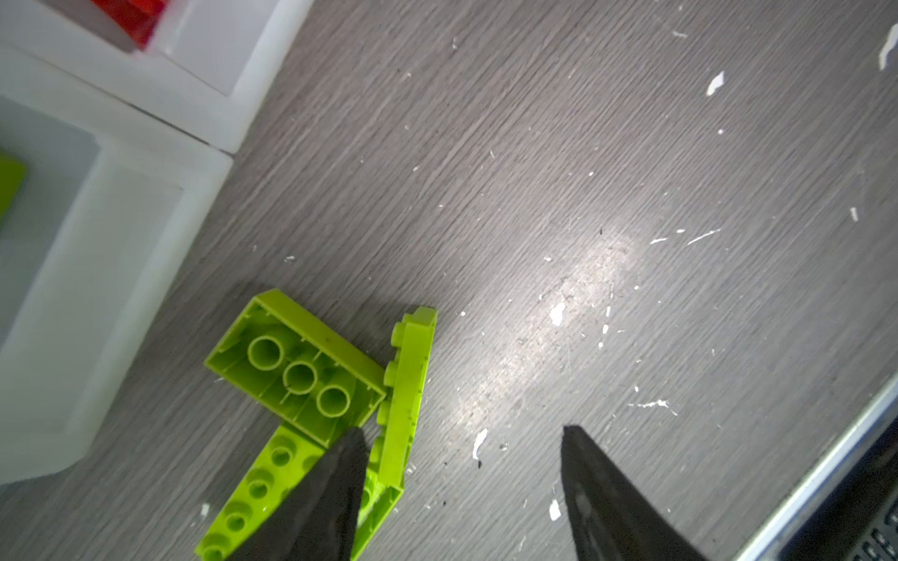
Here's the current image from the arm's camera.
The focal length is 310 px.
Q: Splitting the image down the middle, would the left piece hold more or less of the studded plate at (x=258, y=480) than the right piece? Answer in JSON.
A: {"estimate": "more"}
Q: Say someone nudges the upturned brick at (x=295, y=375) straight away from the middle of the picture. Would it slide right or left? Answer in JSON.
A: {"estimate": "left"}
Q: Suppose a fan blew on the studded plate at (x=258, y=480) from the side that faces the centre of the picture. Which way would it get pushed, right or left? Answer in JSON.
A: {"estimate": "left"}
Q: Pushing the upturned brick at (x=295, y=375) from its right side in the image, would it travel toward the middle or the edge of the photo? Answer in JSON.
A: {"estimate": "the edge"}
